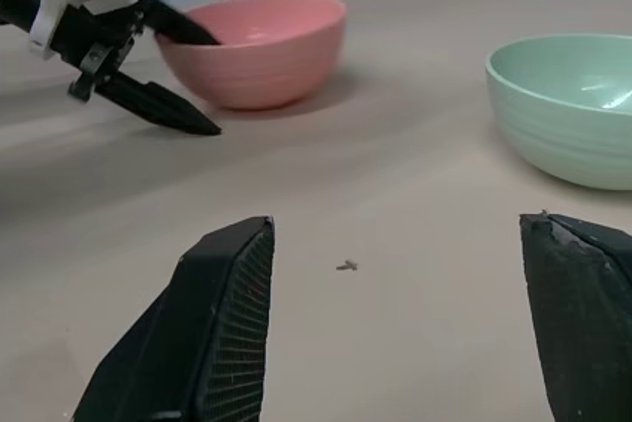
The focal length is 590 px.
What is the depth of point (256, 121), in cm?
37.9
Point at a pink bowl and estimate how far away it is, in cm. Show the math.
Position in the image: (278, 54)
Endpoints: (166, 60), (340, 45)
Size in pixels = √((340 − 166)² + (60 − 45)²) = 175 px
Physical size ≈ 11.1 cm
Depth = focal length × physical size / size in pixels = 590 × 11.1 / 175 = 37.4 cm
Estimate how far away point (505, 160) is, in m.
0.321
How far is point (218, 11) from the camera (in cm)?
44.4
